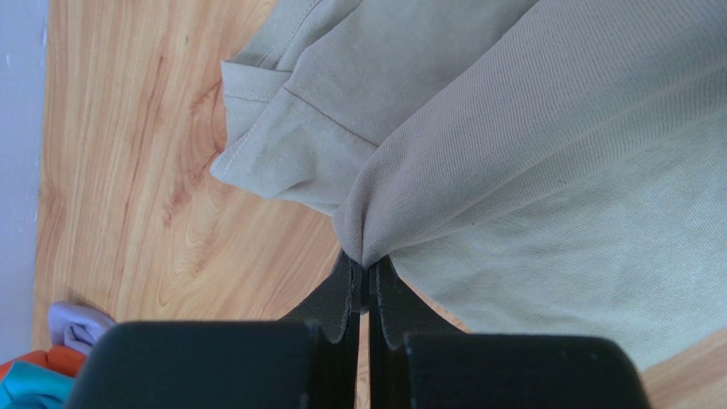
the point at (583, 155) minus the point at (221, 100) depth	-3.0 inches
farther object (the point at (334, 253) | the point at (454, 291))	the point at (334, 253)
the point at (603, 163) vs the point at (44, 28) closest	the point at (603, 163)
